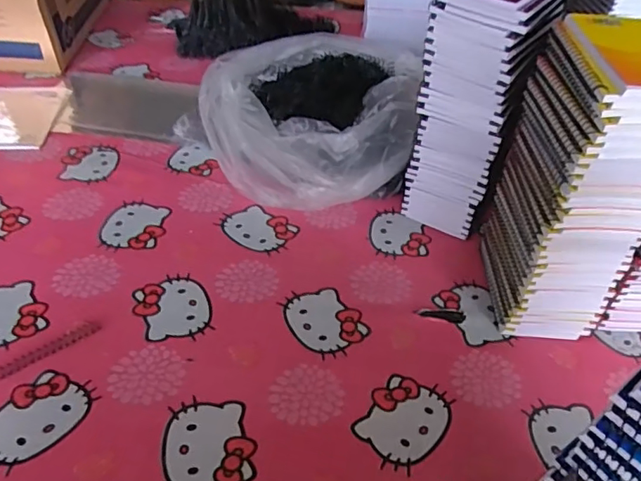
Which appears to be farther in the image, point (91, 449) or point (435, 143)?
point (435, 143)

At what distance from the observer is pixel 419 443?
465 mm

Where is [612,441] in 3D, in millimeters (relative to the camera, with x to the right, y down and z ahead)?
(131, 90, 236)

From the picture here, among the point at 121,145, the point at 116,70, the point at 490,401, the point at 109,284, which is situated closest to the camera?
the point at 490,401

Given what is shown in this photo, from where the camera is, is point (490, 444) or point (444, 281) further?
point (444, 281)

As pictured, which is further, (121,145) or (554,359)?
(121,145)

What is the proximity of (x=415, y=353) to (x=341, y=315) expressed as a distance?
0.283ft

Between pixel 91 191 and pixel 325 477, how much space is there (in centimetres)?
48.0

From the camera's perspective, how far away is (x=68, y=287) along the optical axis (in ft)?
1.904

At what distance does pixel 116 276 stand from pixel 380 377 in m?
0.310

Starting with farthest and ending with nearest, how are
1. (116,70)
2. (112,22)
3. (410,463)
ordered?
(112,22) → (116,70) → (410,463)

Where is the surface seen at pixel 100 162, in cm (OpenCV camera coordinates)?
(-30.4, -10.9, 75.2)

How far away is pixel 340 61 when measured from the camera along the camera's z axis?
0.758 meters

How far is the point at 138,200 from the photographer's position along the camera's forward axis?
0.696 meters

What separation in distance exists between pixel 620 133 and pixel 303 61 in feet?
1.874

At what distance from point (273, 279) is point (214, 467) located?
0.708 ft

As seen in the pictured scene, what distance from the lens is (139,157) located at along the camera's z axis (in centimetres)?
76.5

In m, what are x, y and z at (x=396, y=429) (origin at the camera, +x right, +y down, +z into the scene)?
(0.068, 0.167, 0.473)

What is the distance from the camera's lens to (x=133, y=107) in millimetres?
1157

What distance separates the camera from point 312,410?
0.483 meters

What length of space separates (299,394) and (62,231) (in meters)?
0.362

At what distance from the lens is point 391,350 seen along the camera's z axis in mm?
533

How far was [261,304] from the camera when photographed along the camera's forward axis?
1.878 feet
